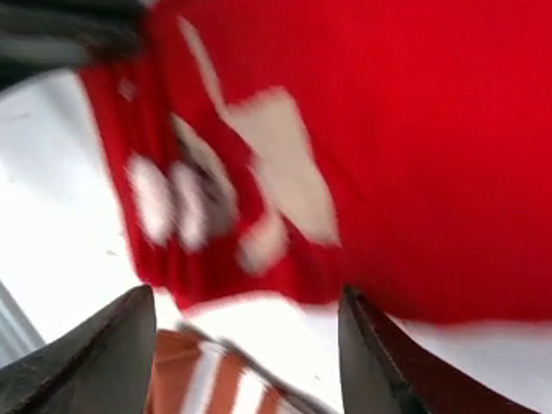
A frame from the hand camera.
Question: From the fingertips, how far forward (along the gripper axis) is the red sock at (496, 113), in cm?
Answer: 1.1 centimeters

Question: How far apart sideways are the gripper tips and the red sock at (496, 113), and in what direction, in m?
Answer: right: 0.048 meters

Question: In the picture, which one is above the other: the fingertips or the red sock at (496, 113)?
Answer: the red sock at (496, 113)

